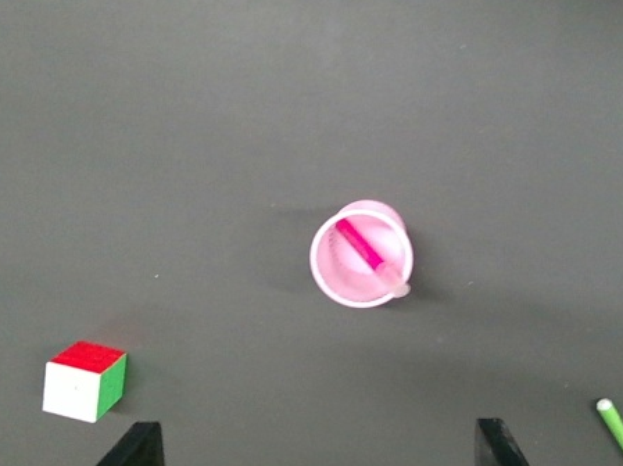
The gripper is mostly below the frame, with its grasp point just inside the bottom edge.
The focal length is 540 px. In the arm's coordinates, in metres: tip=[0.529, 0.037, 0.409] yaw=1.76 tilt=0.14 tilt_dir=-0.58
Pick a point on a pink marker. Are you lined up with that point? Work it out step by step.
Pink marker: at (358, 243)
Spot straight below the gripper: (382, 241)
Offset right in the image ~ -0.022 m
Offset up in the image ~ 0.001 m
Image right, in the arm's axes = (cos(yaw), sin(yaw)) = (cos(1.76), sin(1.76)) = (-0.188, 0.982)
Image up, in the arm's axes = (-sin(yaw), cos(yaw)) = (-0.982, -0.188)
Move = offset right * image right + offset up * image up = -0.022 * (-0.188, 0.982) + 0.001 * (-0.982, -0.188) = (0.003, -0.022) m
Goal = tip + move = (0.529, 0.037) + (0.003, -0.022) = (0.532, 0.015) m
Distance to move = sqrt(0.003**2 + (-0.022)**2) = 0.022 m
Lined up (within 0.02 m)? 0.022 >= 0.02, so no
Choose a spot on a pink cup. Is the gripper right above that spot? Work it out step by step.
Pink cup: at (347, 280)
Spot straight below the gripper: (382, 241)
Offset right in the image ~ -0.032 m
Offset up in the image ~ -0.033 m
Image right, in the arm's axes = (cos(yaw), sin(yaw)) = (cos(1.76), sin(1.76)) = (-0.188, 0.982)
Image up, in the arm's axes = (-sin(yaw), cos(yaw)) = (-0.982, -0.188)
Move = offset right * image right + offset up * image up = -0.032 * (-0.188, 0.982) + (-0.033) * (-0.982, -0.188) = (0.038, -0.025) m
Goal = tip + move = (0.529, 0.037) + (0.038, -0.025) = (0.567, 0.012) m
Distance to move = sqrt(0.038**2 + (-0.025)**2) = 0.045 m
Lined up (within 0.02 m)? 0.045 >= 0.02, so no
